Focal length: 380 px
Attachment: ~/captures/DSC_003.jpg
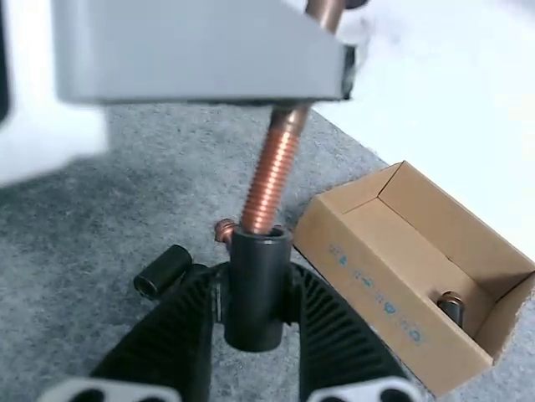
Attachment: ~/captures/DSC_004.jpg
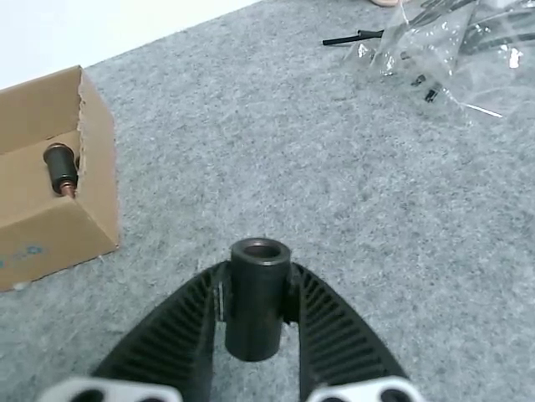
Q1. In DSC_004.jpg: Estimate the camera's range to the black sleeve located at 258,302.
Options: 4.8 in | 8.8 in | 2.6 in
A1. 4.8 in

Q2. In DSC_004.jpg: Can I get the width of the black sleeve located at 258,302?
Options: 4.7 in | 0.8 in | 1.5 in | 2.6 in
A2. 0.8 in

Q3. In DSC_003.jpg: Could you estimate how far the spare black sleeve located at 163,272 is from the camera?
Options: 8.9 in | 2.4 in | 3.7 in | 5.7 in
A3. 8.9 in

